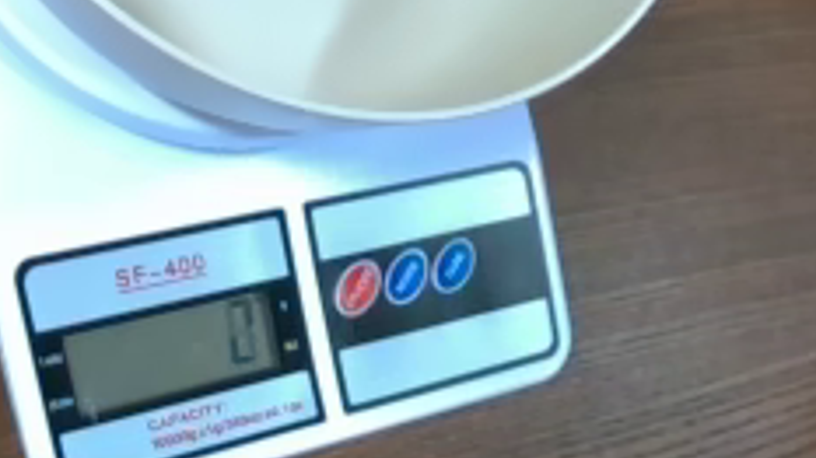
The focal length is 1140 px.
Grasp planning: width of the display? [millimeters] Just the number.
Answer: 20
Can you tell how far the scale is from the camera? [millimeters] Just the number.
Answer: 286
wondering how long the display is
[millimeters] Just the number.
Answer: 51
